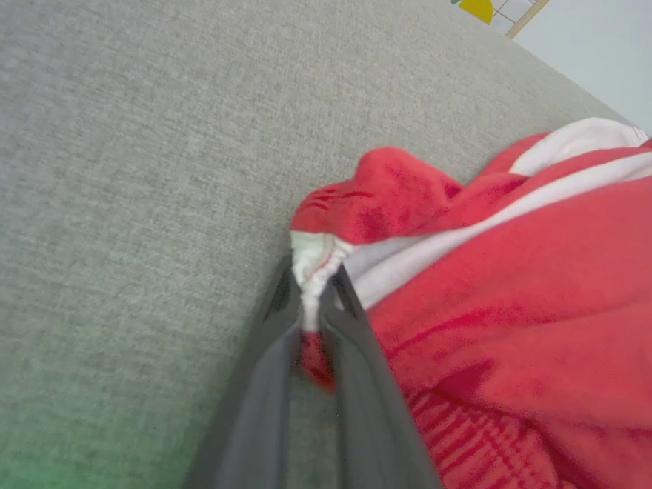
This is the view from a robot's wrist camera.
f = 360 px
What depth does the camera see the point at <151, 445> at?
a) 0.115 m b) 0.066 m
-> b
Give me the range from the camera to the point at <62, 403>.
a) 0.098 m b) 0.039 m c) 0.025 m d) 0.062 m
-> d
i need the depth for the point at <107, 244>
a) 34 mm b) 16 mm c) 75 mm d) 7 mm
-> c
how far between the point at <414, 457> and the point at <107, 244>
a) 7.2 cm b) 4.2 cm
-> a
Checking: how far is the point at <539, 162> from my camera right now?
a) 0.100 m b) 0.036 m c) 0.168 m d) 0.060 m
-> c
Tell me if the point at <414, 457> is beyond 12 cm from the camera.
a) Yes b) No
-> b
